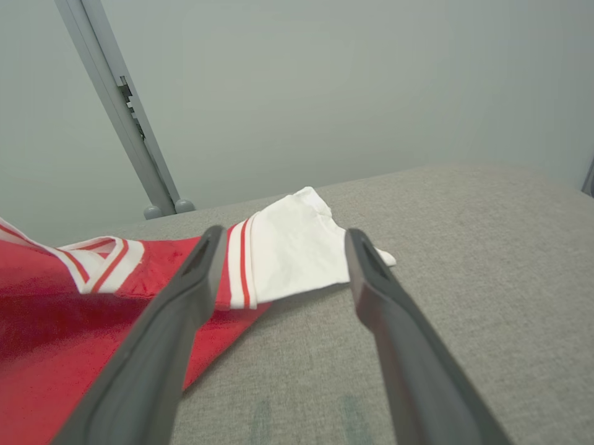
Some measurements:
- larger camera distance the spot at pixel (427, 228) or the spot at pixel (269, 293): spot at pixel (427, 228)
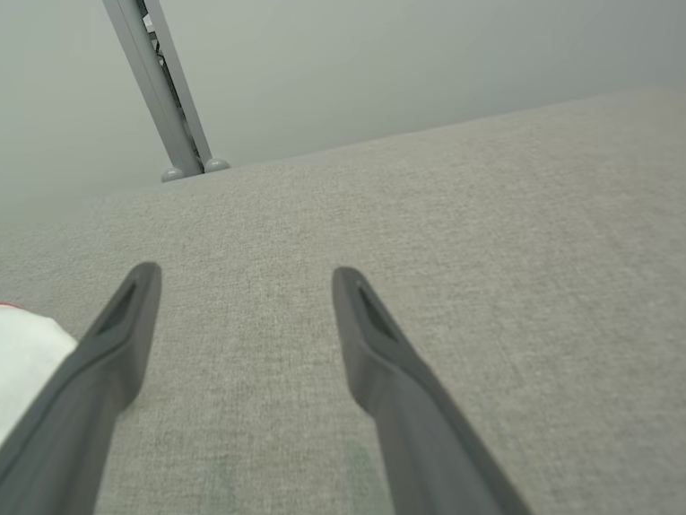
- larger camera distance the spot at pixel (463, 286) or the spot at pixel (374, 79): spot at pixel (374, 79)
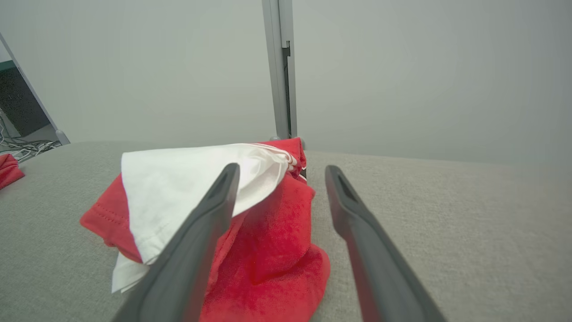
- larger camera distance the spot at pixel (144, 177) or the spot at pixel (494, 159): spot at pixel (494, 159)
